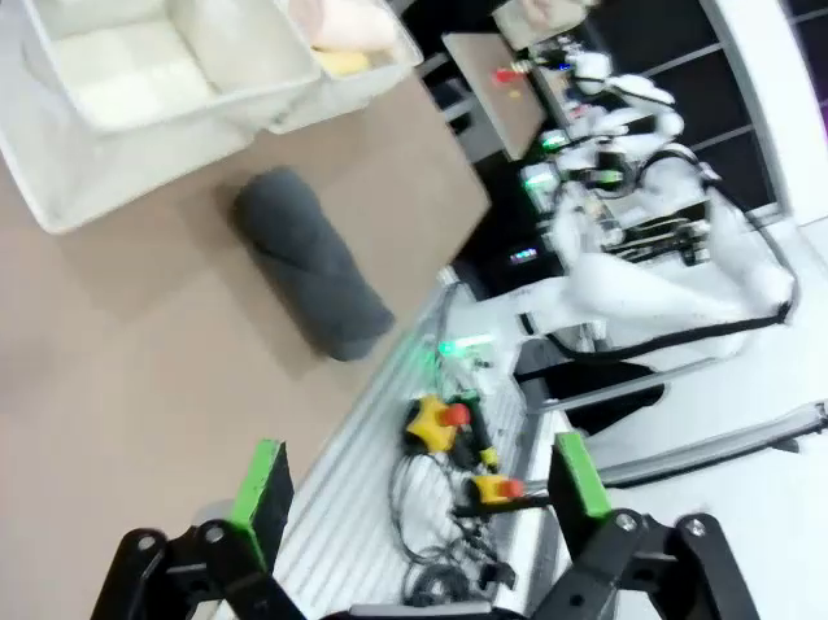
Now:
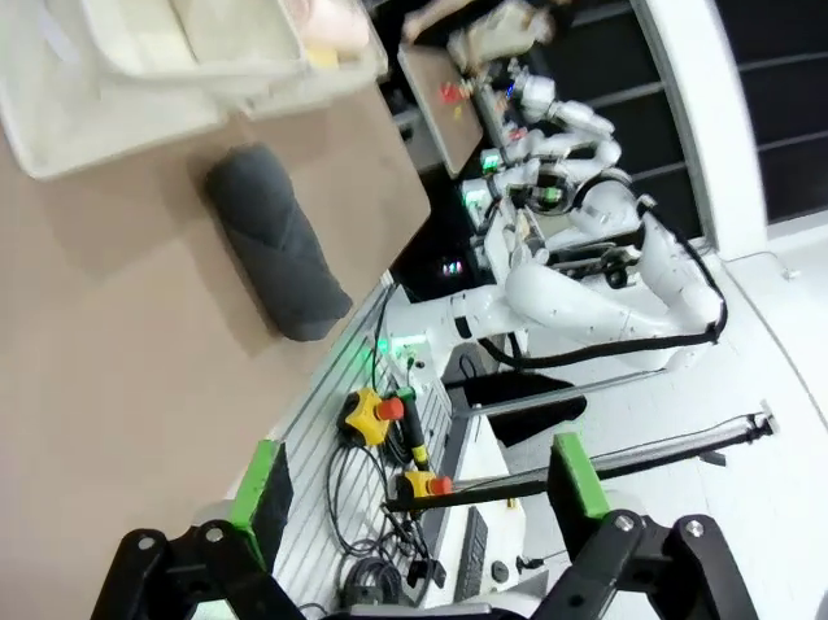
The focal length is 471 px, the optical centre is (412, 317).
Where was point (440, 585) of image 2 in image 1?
[510, 588]
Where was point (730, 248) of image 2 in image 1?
[803, 212]
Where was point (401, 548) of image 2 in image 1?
[470, 553]
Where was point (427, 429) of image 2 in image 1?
[497, 430]
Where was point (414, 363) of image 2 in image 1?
[479, 364]
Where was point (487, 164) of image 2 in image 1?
[547, 146]
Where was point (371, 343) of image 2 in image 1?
[433, 346]
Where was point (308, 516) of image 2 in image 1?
[370, 527]
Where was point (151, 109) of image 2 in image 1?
[157, 150]
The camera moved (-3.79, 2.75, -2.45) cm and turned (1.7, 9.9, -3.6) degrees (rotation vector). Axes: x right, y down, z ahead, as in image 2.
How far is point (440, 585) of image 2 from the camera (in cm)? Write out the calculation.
In image 1: (510, 588)
Lens distortion: too large to triangulate
Estimated depth ≈ 85.9 cm
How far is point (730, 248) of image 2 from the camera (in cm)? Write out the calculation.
In image 1: (803, 212)
Lens distortion: too large to triangulate
Estimated depth ≈ 344.7 cm
